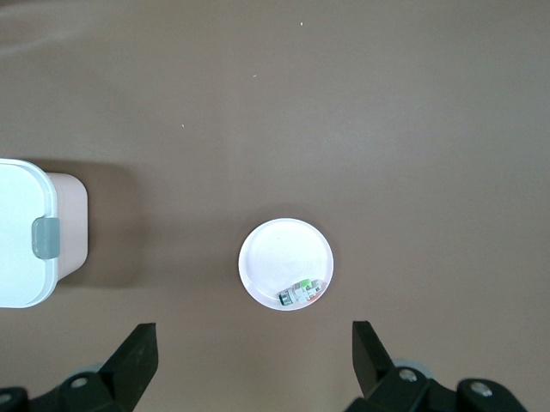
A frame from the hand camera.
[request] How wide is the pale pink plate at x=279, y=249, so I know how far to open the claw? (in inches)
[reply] 7.3
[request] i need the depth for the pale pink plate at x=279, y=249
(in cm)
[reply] 65.8
